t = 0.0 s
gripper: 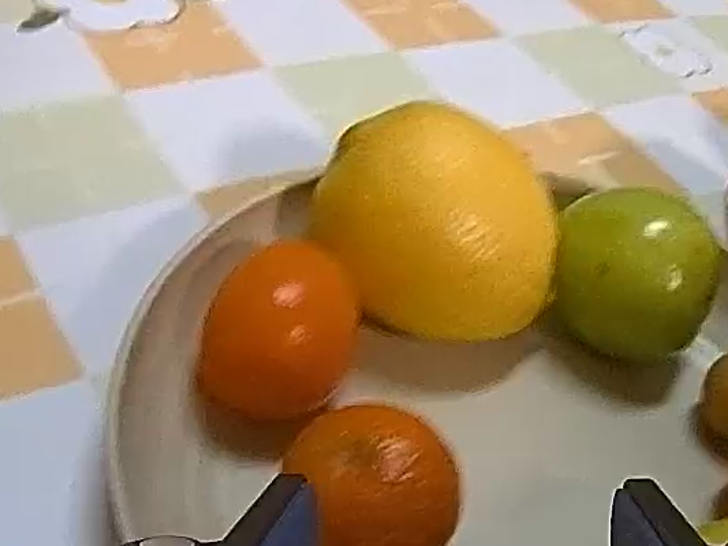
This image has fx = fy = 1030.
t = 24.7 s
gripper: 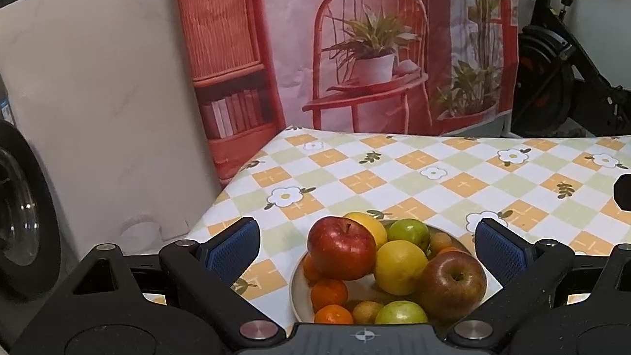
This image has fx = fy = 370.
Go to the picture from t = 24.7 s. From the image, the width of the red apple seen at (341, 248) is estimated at 0.066 m.
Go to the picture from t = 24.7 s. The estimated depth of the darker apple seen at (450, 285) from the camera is 0.287 m.
